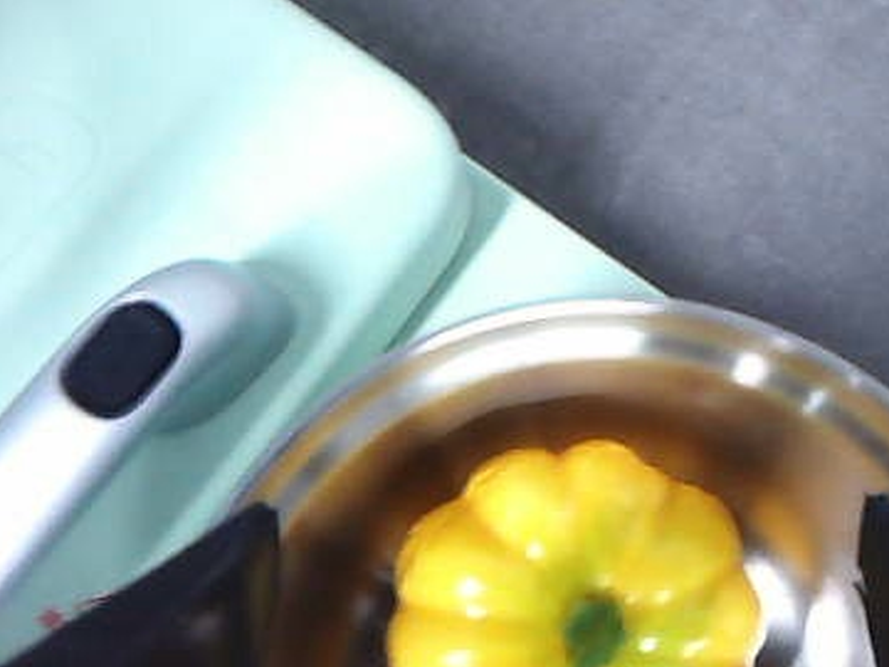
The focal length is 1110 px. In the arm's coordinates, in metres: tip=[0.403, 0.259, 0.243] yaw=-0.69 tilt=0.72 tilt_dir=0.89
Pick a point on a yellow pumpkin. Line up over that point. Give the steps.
Yellow pumpkin: pixel (576, 641)
Going straight down, the gripper lands at: (568, 596)
Error right in the picture ≈ 0.001 m
Error up in the picture ≈ -0.008 m
Picture right, in the arm's axes = (cos(yaw), sin(yaw)) = (cos(-0.69), sin(-0.69)) = (0.771, -0.637)
Picture up, in the arm's axes = (-sin(yaw), cos(yaw)) = (0.637, 0.771)
Move = error right × picture right + error up × picture up = 0.001 × (0.771, -0.637) + (-0.008) × (0.637, 0.771) = (-0.004, -0.007) m
Target = tip + move = (0.403, 0.259) + (-0.004, -0.007) = (0.399, 0.252) m
Length of the move = √((-0.004)² + (-0.007)²) = 0.008 m
Lined up before moving (within 0.02 m)? 0.008 < 0.02, so yes
